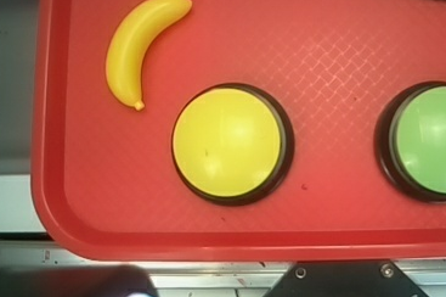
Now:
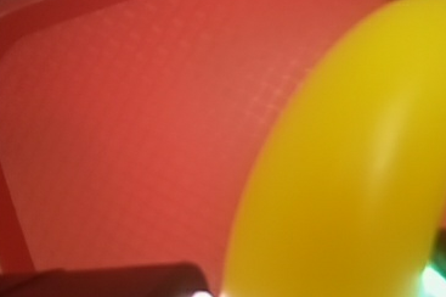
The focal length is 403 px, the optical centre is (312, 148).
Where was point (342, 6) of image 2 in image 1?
out of view
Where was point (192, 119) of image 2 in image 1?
out of view
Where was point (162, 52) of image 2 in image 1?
out of view
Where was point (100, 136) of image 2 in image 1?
out of view
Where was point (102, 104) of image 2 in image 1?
out of view
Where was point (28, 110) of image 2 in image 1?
out of view
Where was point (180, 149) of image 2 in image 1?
out of view
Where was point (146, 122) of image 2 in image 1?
out of view
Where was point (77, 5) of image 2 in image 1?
out of view
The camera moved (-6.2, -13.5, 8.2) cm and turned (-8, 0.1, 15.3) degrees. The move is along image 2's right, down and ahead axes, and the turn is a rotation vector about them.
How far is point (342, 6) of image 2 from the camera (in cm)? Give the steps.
In image 1: out of view, so can't triangulate
Depth ≈ 19.8 cm
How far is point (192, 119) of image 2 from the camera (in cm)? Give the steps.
In image 1: out of view, so can't triangulate
Depth ≈ 20.1 cm
